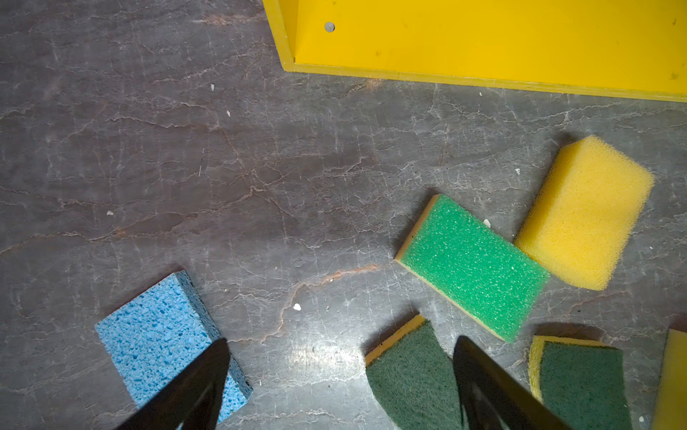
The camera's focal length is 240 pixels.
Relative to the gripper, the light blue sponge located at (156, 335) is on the left.
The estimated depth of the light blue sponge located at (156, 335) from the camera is 200 mm.
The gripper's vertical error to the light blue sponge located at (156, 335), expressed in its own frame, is 86 mm down.
